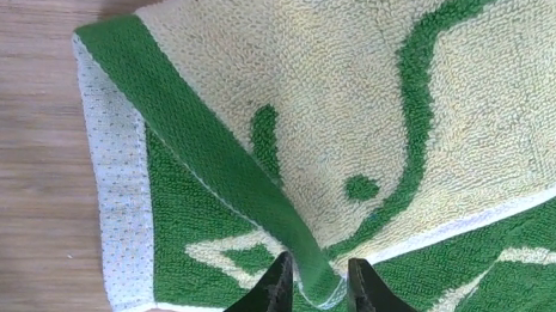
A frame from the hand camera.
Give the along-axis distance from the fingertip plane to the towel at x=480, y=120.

Around 33 mm to go.

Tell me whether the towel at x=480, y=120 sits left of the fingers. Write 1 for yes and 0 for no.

0

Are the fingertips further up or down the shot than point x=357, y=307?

In the shot, the fingertips appear further up.

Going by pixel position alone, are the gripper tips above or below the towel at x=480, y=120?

In the image, the gripper tips are below the towel at x=480, y=120.

